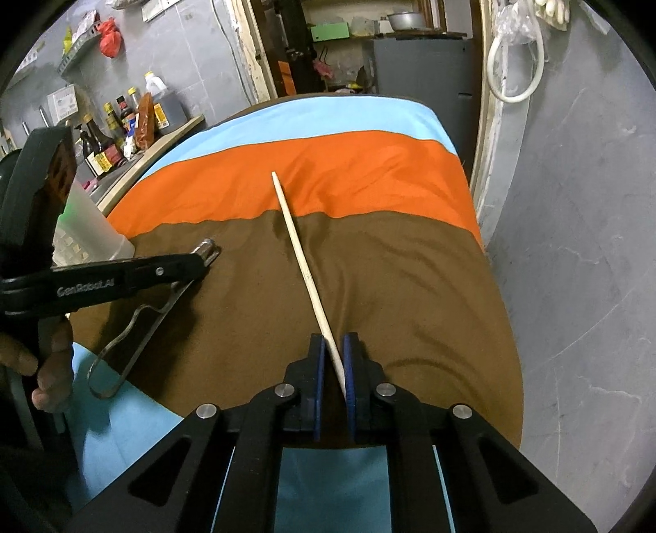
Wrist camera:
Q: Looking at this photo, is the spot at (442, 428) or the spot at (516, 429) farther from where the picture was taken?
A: The spot at (516, 429)
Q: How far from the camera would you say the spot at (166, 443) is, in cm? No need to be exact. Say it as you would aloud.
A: Five centimetres
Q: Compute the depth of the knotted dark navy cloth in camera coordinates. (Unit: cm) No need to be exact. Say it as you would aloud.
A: Not found
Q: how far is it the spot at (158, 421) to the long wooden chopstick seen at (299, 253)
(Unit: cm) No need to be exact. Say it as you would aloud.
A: Fourteen centimetres
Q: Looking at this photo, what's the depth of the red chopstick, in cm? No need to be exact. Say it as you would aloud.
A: Red chopstick not found
